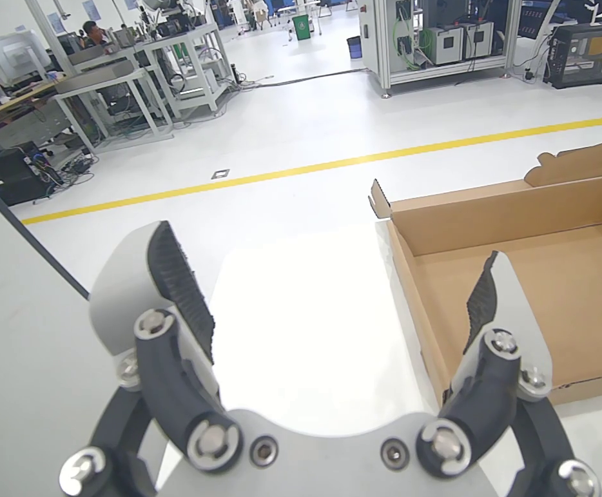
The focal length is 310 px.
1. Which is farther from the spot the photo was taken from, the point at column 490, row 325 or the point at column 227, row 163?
The point at column 227, row 163.
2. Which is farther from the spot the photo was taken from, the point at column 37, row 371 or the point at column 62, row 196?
The point at column 62, row 196.
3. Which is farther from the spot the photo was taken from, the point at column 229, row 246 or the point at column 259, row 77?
The point at column 259, row 77.
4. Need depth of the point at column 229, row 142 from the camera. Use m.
2.72 m.
